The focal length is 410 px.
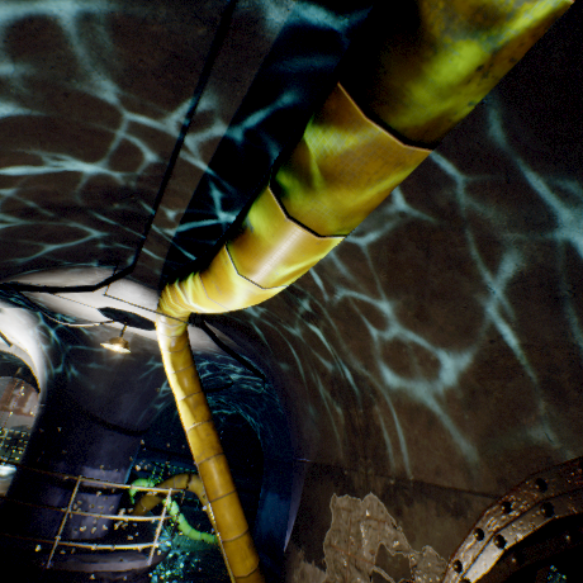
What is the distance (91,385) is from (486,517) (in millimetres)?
7793

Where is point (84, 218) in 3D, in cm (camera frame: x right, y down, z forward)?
(-180, -63, 349)

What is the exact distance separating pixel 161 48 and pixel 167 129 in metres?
0.58

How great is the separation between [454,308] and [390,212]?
764 mm

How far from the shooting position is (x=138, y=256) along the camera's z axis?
431 centimetres

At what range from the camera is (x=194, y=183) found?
2.77m

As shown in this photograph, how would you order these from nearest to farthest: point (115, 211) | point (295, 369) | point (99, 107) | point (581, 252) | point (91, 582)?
point (581, 252) < point (99, 107) < point (115, 211) < point (295, 369) < point (91, 582)

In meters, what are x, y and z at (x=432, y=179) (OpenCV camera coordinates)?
(0.78, -0.62, 2.26)

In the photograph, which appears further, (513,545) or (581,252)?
(513,545)

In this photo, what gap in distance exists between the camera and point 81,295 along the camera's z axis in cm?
588

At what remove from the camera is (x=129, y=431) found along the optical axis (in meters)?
8.76

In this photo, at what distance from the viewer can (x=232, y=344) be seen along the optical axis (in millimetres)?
6769

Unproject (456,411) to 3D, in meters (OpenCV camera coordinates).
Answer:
(1.18, 0.86, 2.91)

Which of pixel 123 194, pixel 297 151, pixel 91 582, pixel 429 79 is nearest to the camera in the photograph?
pixel 429 79

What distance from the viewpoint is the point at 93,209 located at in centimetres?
337

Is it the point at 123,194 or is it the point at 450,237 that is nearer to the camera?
the point at 450,237

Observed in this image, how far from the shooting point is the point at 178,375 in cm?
590

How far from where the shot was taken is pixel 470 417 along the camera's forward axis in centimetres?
282

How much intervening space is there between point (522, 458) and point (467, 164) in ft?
5.91

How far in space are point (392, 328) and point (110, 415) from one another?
23.9 ft

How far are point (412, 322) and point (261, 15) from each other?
7.16ft

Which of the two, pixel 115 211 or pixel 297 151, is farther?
pixel 115 211

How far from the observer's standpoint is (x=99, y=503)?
26.9 feet
